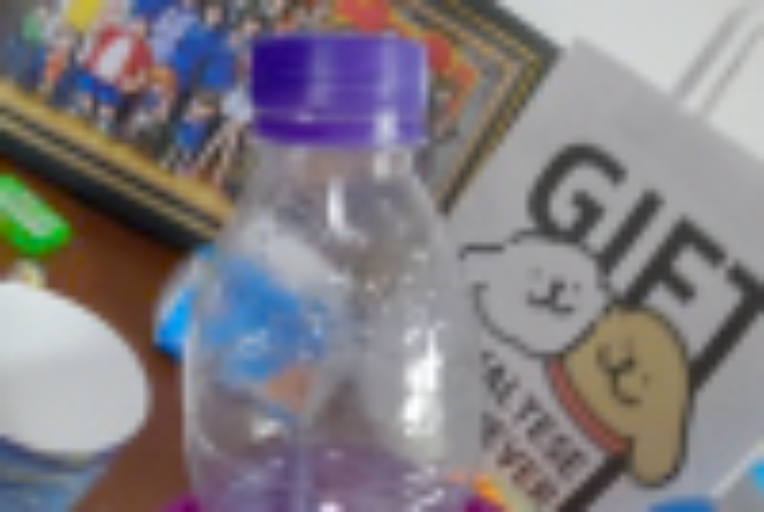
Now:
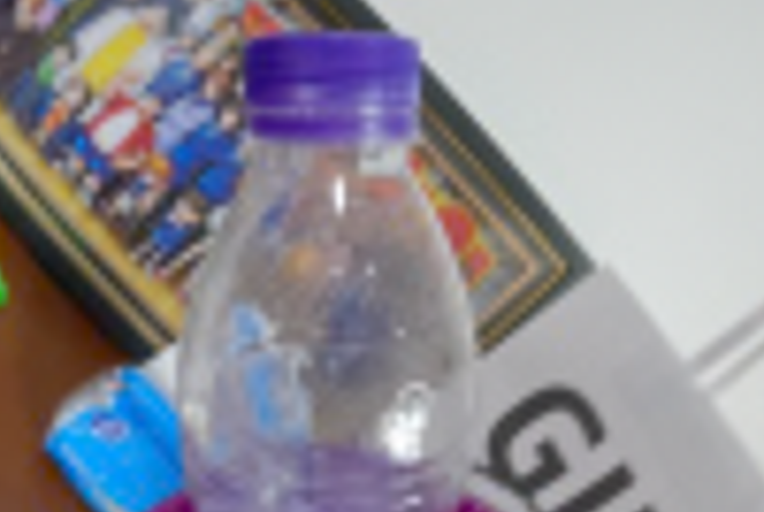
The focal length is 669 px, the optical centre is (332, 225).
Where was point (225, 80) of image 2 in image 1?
out of view
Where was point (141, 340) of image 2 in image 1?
[192, 233]
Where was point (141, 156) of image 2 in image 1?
[143, 73]
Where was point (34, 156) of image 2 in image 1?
[44, 109]
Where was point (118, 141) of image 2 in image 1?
[119, 67]
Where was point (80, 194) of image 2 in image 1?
[98, 126]
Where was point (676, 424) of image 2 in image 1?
[679, 145]
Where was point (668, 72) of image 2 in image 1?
out of view
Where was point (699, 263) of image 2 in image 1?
[652, 32]
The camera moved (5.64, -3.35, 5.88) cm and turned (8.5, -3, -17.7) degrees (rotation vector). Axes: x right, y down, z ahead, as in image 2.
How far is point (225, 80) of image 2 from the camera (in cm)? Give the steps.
In image 1: out of view, so can't triangulate
Depth: about 53.7 cm
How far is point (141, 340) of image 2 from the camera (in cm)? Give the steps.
In image 1: (192, 233)
Lens distortion: too large to triangulate
Depth: about 54.3 cm
